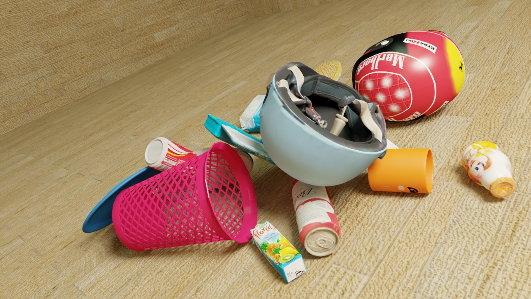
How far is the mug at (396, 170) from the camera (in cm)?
69.1
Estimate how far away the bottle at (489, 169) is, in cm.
62.2
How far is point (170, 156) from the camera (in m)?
0.747
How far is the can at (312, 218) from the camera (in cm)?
65.8
